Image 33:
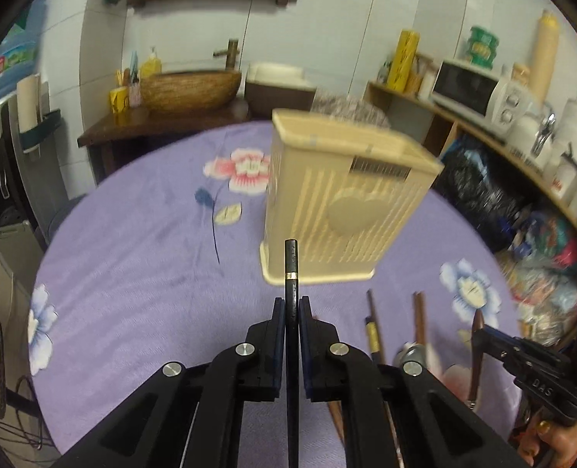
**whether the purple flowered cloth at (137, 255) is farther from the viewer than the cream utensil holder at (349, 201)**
yes

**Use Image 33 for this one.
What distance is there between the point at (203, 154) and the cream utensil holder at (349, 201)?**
351 mm

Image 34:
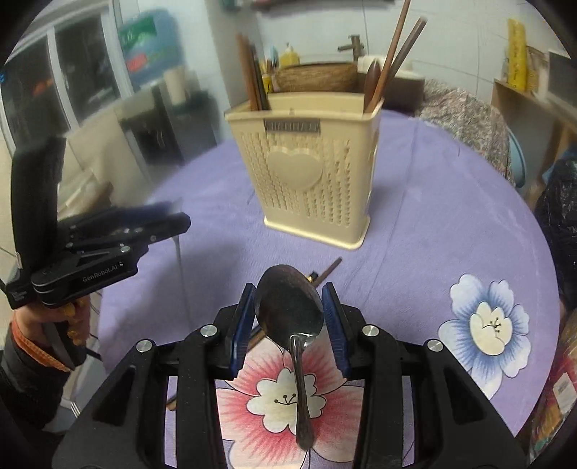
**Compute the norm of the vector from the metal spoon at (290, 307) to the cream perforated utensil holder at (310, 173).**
128 mm

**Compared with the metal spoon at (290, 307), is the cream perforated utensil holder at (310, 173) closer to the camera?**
no

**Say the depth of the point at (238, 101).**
940 mm

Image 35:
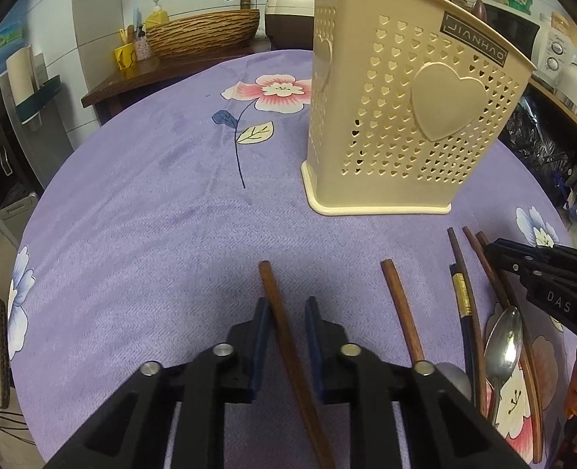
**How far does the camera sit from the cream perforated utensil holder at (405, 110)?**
102 mm

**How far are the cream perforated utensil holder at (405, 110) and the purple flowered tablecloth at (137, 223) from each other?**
188 mm

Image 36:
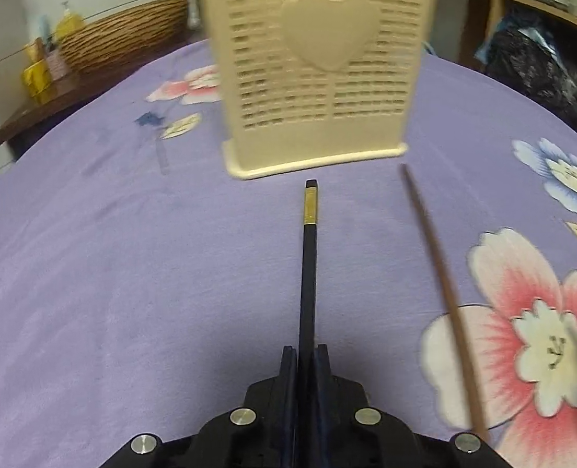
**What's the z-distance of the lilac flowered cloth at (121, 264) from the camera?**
166 mm

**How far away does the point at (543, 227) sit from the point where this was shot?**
173 mm

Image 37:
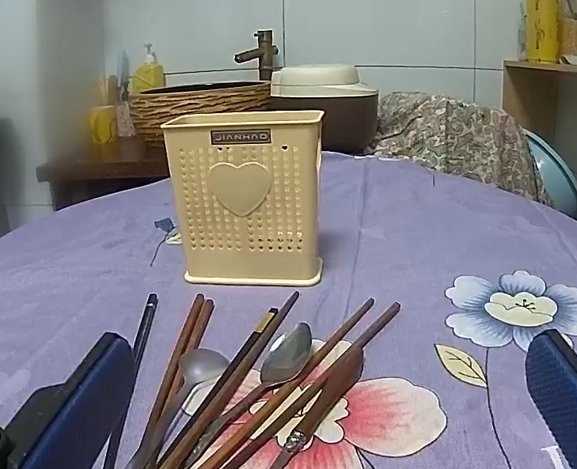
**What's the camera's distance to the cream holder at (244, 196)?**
427 mm

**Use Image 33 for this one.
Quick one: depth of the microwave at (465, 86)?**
602 mm

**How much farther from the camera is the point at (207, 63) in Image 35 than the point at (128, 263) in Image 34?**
395 mm

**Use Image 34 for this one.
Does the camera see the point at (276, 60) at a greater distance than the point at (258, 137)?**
yes

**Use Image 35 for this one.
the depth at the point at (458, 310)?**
128 mm

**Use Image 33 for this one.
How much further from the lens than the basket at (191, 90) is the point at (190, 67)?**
234 mm

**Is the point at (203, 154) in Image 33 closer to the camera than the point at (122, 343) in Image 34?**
no

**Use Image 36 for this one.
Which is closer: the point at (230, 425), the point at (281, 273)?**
the point at (230, 425)

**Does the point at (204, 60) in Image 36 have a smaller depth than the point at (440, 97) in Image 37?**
yes

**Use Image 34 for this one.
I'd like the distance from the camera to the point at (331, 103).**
196 mm

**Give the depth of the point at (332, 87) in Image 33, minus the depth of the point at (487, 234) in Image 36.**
900 mm

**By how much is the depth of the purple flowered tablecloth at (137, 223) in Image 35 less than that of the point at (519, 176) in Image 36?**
59 mm

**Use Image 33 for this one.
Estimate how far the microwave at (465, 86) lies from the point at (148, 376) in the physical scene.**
1181 mm

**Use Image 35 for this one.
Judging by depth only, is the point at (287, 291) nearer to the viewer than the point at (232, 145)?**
yes

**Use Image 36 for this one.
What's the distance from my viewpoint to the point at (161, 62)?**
440 mm

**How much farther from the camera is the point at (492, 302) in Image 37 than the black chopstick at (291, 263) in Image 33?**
285 mm

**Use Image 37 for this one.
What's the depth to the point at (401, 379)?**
315 mm

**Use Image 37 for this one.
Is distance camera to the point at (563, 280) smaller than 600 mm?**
yes

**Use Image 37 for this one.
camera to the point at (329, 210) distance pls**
639 mm

